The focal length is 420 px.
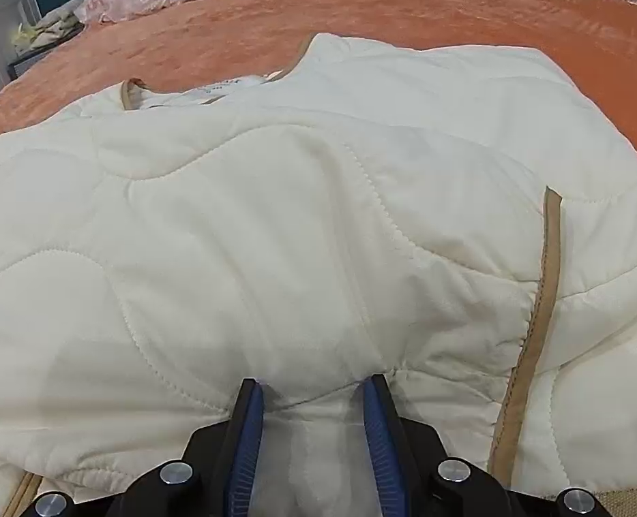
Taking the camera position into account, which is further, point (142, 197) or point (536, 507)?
point (142, 197)

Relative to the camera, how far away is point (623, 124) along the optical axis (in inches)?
9.73

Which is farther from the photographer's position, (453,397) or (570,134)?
(570,134)

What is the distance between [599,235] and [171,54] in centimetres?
55.0

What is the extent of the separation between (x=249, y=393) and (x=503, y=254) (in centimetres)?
7.7

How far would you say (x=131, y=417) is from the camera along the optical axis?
107 mm

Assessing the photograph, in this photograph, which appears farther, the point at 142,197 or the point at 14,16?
the point at 14,16

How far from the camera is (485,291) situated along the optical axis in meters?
0.106

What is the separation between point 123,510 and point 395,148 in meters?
0.123

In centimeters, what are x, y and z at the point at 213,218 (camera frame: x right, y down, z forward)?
(-3.3, -1.3, 12.9)

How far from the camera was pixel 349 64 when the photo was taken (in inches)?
9.39

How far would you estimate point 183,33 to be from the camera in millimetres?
609

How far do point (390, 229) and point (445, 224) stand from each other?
0.015 metres

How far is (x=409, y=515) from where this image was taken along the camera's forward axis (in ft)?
0.210

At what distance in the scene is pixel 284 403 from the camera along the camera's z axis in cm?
11.2

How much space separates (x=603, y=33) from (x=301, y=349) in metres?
0.693

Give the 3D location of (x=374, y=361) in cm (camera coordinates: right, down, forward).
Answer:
(1.5, 2.7, 11.0)

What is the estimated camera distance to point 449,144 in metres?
0.136

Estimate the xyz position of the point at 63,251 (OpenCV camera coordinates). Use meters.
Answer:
(-0.092, -0.004, 0.134)

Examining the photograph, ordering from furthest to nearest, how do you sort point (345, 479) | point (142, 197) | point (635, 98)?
point (635, 98)
point (142, 197)
point (345, 479)

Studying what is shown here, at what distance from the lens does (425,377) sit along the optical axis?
109 millimetres

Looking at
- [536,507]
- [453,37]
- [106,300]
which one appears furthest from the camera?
[453,37]

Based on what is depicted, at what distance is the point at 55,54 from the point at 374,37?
34.42 inches
